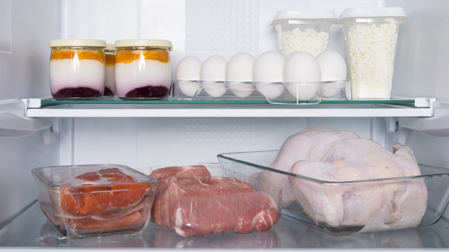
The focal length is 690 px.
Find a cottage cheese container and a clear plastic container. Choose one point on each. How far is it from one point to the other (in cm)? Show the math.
Cottage cheese container: at (370, 50), depth ≈ 97.3 cm
Clear plastic container: at (95, 199), depth ≈ 80.5 cm
Difference across the image ≈ 40.5 cm
Depth difference = 97.3 − 80.5 = 16.8 cm
Straight-line distance = √(difference across the image² + depth difference²) = √(40.5² + 16.8²) = 43.8 cm
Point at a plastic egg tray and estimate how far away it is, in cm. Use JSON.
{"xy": [260, 91], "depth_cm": 90.1}
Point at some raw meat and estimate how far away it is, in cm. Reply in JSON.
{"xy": [354, 167], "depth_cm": 85.8}
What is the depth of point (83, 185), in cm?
81.1
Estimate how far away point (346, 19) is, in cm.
98.8
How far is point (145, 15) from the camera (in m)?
1.085
